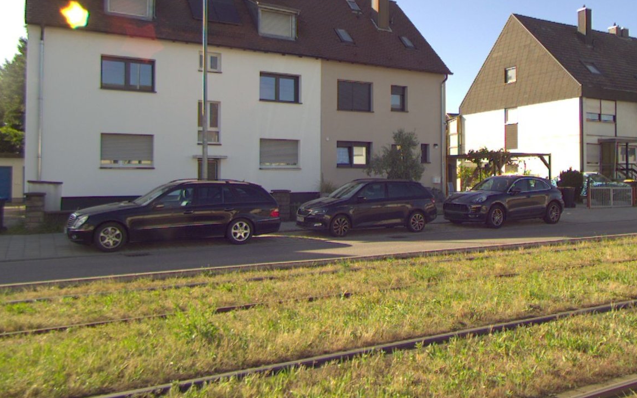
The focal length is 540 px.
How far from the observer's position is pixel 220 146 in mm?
22638

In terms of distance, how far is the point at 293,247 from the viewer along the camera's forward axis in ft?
37.9

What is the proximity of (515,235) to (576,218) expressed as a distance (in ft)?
22.0

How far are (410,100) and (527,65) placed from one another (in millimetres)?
13606

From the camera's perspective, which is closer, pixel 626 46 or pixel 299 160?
pixel 299 160

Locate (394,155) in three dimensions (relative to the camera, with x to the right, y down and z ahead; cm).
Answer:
(305, -166, 2150)

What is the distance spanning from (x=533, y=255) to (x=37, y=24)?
18525 mm

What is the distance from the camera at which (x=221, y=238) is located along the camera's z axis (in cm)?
1331

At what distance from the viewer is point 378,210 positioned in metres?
15.1

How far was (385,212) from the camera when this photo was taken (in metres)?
15.1

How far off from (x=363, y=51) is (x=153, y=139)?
34.5 feet

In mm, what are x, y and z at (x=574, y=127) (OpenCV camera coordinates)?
(15931, -4242, 32530)

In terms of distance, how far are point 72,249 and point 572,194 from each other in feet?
84.6

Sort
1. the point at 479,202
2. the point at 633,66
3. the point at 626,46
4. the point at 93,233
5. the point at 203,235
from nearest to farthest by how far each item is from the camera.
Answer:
the point at 93,233 < the point at 203,235 < the point at 479,202 < the point at 633,66 < the point at 626,46

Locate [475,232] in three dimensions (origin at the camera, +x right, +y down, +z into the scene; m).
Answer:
(4.10, 0.84, 13.98)

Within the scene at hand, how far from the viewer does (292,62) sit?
78.4ft

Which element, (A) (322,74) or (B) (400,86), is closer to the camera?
(A) (322,74)

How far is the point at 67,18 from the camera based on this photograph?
19.6 m

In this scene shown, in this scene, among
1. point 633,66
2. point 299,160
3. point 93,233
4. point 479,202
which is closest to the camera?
point 93,233

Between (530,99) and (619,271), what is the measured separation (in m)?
31.1

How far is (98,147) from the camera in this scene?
818 inches

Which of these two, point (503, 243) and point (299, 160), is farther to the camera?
point (299, 160)

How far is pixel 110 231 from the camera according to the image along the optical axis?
11.9 meters
